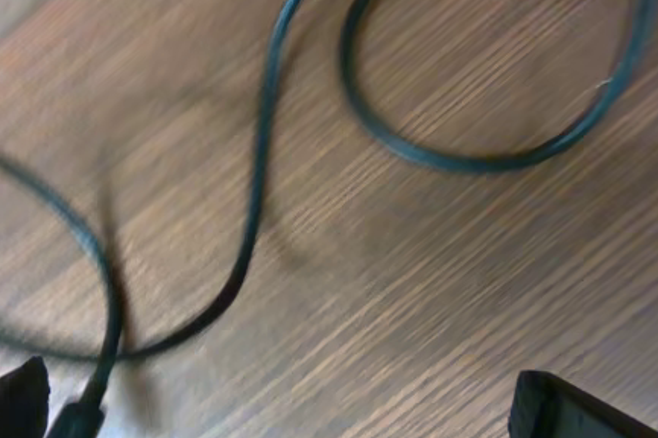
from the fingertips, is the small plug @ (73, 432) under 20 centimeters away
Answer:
yes
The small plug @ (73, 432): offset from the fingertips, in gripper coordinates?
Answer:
left: 7.6 centimeters, down: 7.3 centimeters, forward: 5.4 centimeters
